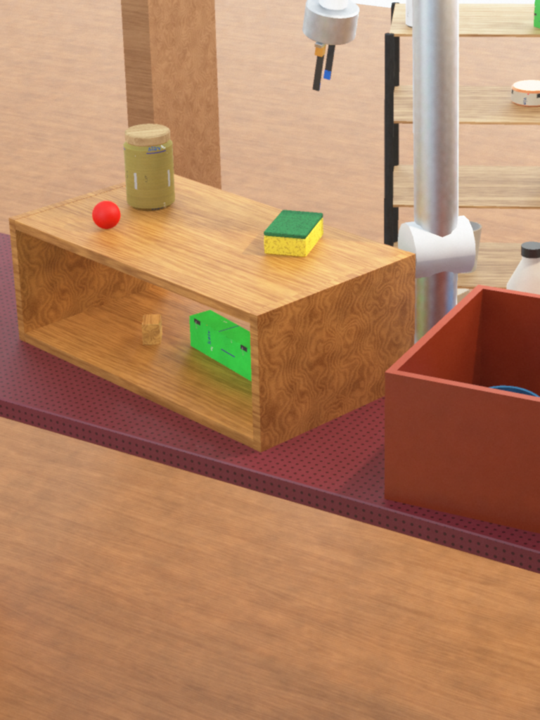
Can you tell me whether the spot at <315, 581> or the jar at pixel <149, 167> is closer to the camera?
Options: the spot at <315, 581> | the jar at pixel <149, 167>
the jar at pixel <149, 167>
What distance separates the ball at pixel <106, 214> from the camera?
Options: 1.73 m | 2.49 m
2.49 m
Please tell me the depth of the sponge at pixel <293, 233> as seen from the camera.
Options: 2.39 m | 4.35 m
2.39 m
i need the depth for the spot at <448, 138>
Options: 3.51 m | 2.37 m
2.37 m
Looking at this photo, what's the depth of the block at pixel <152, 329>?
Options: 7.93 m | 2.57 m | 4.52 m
2.57 m
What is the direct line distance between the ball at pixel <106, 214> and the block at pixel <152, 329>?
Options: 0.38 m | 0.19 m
0.19 m
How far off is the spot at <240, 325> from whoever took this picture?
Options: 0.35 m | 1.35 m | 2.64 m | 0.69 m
2.64 m
